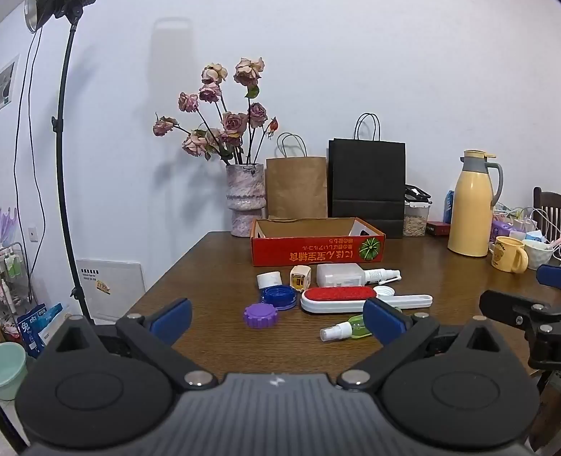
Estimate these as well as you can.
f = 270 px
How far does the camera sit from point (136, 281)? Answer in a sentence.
From the viewpoint of this photo, point (136, 281) is 105.7 cm away.
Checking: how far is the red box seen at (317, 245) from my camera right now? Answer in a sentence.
The image puts the red box seen at (317, 245) at a depth of 62.0 cm.
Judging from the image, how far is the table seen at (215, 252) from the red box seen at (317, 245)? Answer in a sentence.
A string stretched from the table seen at (215, 252) to the red box seen at (317, 245) would measure 29.1 cm.
